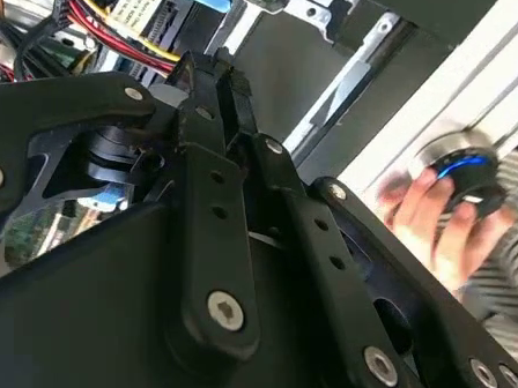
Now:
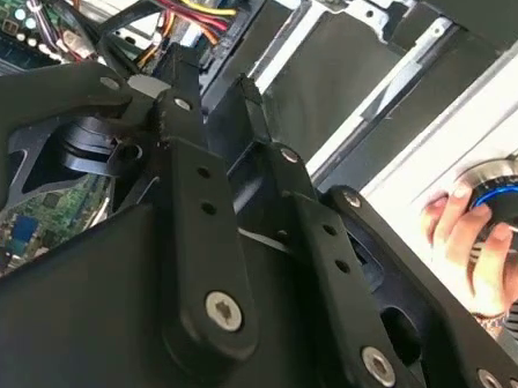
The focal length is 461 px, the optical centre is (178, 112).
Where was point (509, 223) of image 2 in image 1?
[471, 194]
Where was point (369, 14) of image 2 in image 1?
[310, 12]
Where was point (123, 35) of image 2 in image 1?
[59, 38]
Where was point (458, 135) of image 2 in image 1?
[415, 112]
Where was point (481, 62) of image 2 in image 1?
[433, 58]
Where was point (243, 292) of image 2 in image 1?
on the gripper
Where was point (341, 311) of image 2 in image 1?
on the gripper
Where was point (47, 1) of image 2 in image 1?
out of view
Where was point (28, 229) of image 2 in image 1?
out of view
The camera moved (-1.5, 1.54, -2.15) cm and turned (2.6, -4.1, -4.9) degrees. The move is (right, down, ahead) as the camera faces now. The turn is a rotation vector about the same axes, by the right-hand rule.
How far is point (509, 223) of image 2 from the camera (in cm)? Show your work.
Same point in image 1: (471, 194)
Lens distortion: too large to triangulate
Depth ≈ 38.1 cm
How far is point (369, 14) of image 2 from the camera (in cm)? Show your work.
Same point in image 1: (310, 12)
Lens distortion: small
Without the rotation = (310, 12) rotated by (-2.6, 4.1, 4.9) degrees = (353, 45)
Disparity in y = 45 − 14 = 31 px
Pixels from centre = 45 − 112 = -67 px
Depth = (focal length × move down − pixels from centre × move ahead) / disparity = (461 × 1.54 − (-67) × (-2.15)) / 31 = (709.94 − 144.05) / 31 = 565.89 / 31 = 18.3 cm
